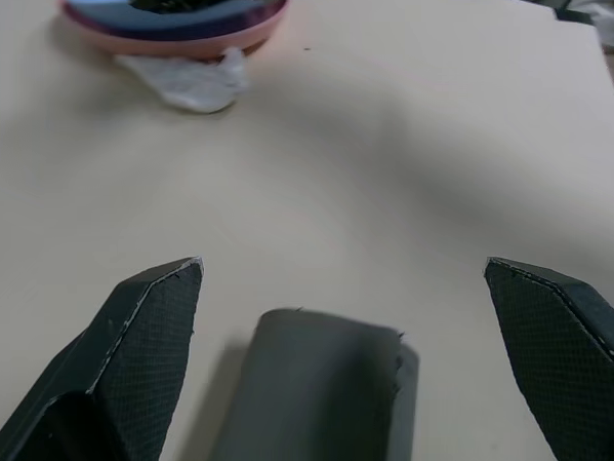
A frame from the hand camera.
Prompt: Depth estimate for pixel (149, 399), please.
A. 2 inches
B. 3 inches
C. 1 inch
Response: B

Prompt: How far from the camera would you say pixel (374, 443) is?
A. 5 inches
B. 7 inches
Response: A

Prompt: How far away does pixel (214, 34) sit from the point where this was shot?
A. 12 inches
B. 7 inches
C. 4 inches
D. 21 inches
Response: A

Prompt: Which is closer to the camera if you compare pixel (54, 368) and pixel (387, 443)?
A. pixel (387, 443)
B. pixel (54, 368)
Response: B

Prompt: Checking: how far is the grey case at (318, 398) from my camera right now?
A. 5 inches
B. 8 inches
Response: A

